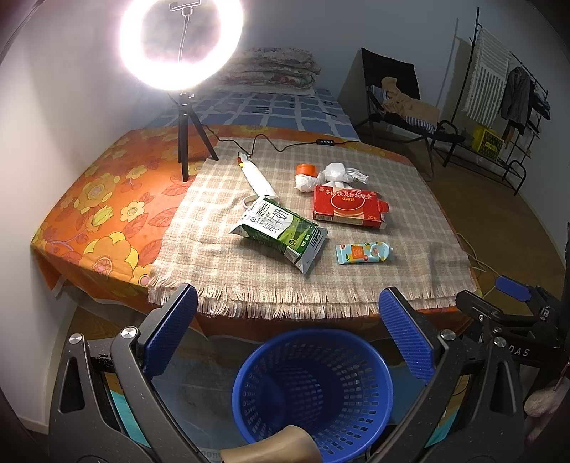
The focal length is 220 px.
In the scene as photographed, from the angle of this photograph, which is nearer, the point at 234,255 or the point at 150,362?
the point at 150,362

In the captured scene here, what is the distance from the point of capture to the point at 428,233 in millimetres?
445

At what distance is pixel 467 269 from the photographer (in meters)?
0.383

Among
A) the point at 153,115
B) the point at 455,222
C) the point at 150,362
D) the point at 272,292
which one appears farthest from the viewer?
the point at 455,222

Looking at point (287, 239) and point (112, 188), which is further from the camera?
point (112, 188)

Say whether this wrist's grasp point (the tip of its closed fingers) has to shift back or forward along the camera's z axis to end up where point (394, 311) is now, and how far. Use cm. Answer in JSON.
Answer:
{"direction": "back", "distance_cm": 3.5}

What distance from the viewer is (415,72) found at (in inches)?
55.30

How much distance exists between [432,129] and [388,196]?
1.072m

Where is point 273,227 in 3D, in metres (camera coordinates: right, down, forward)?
(-0.019, 0.004, 0.352)

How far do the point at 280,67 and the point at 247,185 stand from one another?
113.8 centimetres

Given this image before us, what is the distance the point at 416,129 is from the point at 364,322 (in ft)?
4.211

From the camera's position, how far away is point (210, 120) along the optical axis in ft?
2.712

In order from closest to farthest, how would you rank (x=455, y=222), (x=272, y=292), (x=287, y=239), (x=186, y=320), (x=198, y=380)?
(x=186, y=320) → (x=272, y=292) → (x=287, y=239) → (x=198, y=380) → (x=455, y=222)

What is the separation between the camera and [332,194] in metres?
0.438

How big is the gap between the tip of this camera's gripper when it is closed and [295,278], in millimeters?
208

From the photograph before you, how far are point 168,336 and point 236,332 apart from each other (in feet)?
1.130

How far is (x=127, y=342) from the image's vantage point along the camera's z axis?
6.0cm

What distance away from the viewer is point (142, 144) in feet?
2.060

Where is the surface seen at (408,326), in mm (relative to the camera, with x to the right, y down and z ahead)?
(56, 46, 81)

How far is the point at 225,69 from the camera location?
112.6 centimetres

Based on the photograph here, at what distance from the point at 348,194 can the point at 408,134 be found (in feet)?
6.438

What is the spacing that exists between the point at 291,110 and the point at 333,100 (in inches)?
19.77

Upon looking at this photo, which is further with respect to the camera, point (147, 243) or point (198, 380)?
point (198, 380)

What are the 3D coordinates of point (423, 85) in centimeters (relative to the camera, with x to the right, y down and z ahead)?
(131.9, -133.9, 147.6)

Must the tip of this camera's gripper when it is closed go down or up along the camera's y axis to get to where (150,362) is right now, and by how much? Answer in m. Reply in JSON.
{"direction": "down", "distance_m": 0.018}

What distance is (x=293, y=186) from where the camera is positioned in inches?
19.38

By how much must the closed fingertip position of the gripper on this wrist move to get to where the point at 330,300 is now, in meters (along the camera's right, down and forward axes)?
(0.067, 0.078, 0.183)
